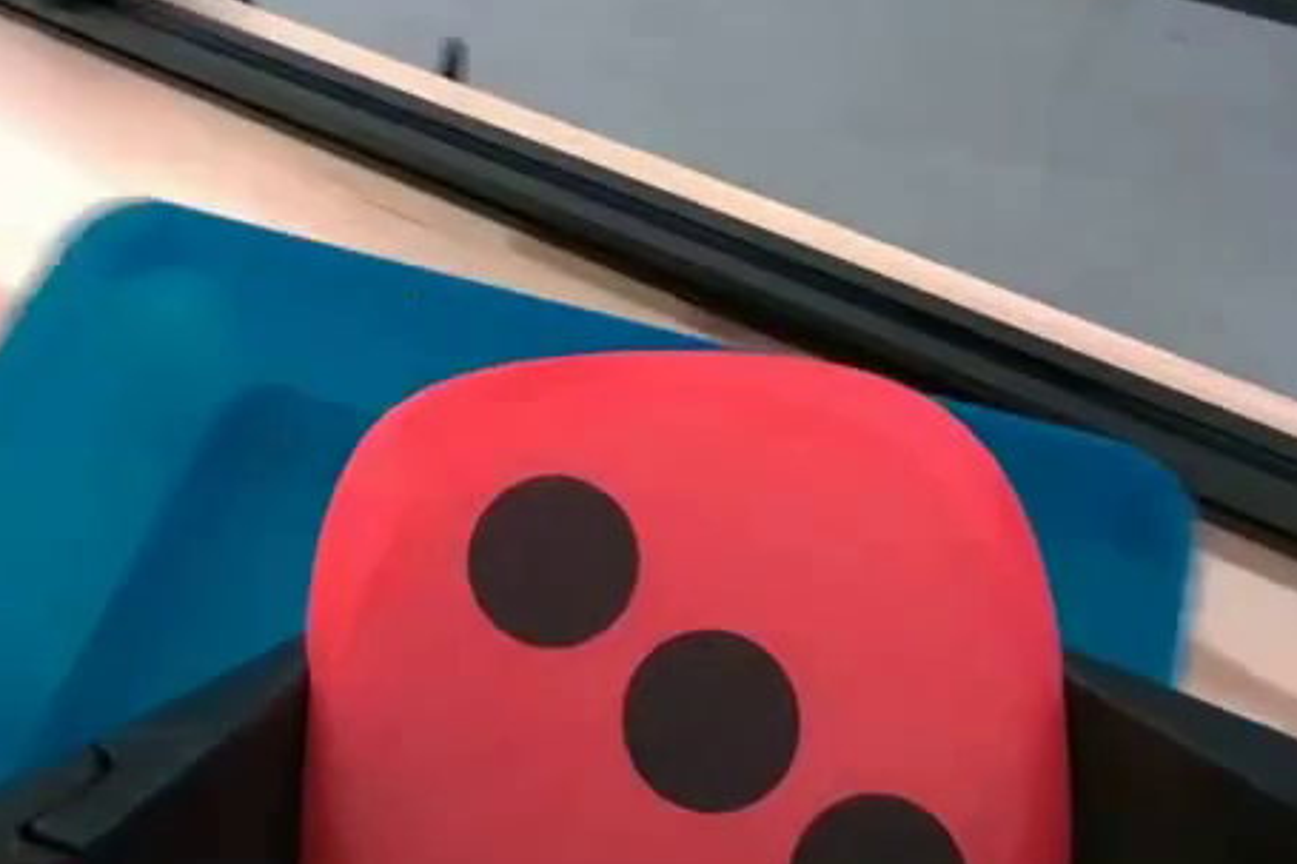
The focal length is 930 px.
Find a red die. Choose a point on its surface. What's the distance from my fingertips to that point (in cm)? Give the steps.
Where the fingertips would meet: pixel (675, 666), depth: about 10.9 cm
Red die: pixel (688, 737), depth: about 8.4 cm
Forward = object depth - fingertip depth = 8.4 - 10.9 = -2.5 cm
Right of the fingertips: about -0.1 cm
Down from the fingertips: about 0.2 cm
Straight-line distance = sqrt(forward^2 + right^2 + down^2) = sqrt((-2.5)^2 + (-0.1)^2 + 0.2^2) = 2.5 cm
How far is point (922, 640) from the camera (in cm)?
8.6
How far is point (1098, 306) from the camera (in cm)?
121.9
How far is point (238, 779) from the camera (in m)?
0.078
